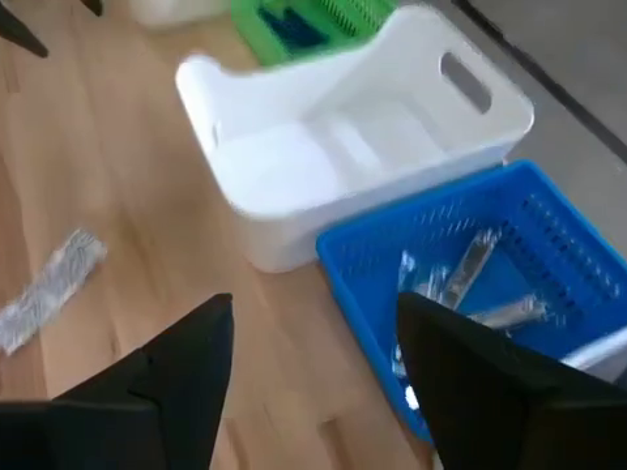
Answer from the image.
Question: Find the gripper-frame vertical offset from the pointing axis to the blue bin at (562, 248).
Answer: Down by 0.042 m

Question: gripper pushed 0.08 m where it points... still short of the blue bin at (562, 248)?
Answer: Yes

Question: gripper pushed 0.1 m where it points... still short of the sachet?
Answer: Yes

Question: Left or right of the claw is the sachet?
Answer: Left

